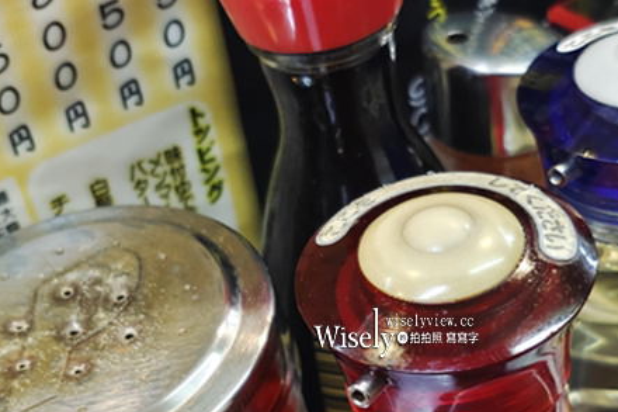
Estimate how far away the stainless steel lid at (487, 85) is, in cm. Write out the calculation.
Endpoints: (489, 12), (489, 158)
Real span ≈ 3.8 cm
Span in the image = 158 − 12 = 146 px
Focal length ≈ 960 px
Depth = focal length × real span / span in the image = 960 × 3.8 / 146 = 25.0 cm
